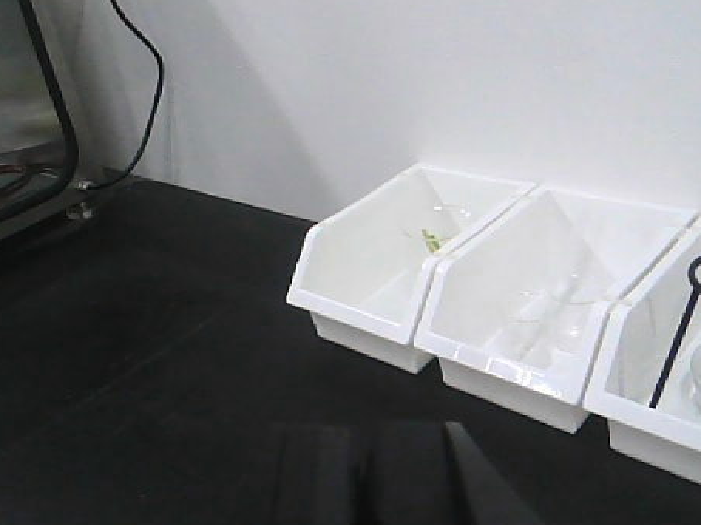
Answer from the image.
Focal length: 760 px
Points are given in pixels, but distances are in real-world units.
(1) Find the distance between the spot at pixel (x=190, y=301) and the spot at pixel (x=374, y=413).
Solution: 32.1 cm
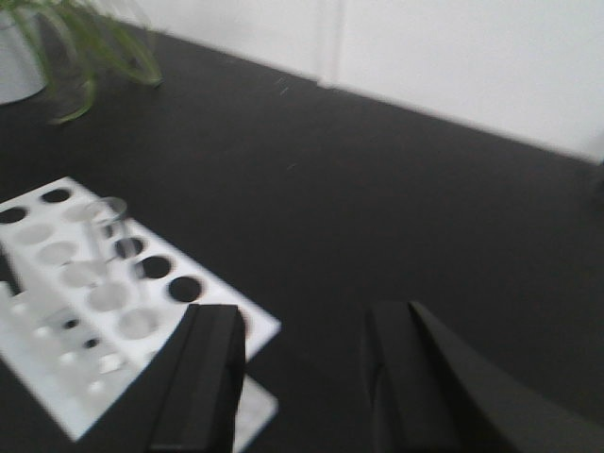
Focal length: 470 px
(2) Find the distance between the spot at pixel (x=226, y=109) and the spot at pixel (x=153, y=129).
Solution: 12.0 cm
